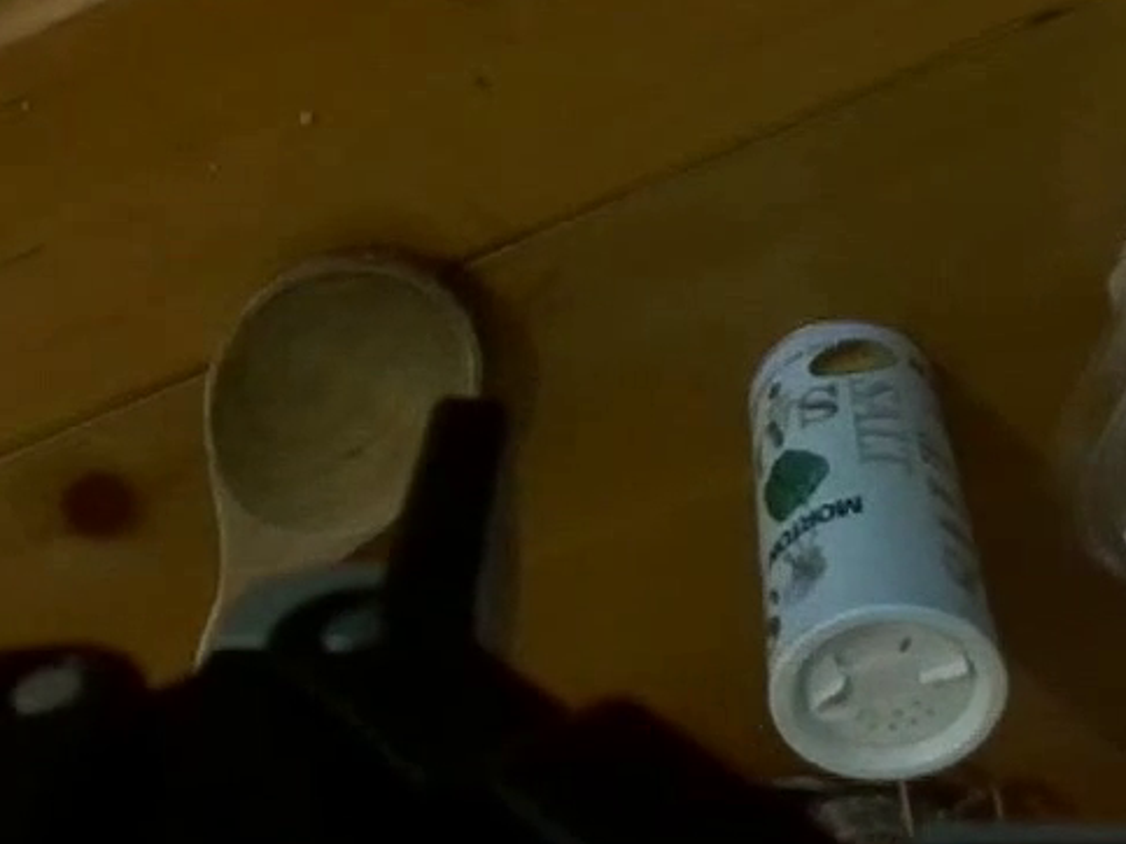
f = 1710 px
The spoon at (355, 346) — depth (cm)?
36.7 centimeters.
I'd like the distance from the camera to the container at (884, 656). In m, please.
0.298 meters.
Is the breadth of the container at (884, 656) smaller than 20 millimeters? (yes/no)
No.
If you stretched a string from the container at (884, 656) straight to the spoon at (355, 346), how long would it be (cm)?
13.4 centimeters.
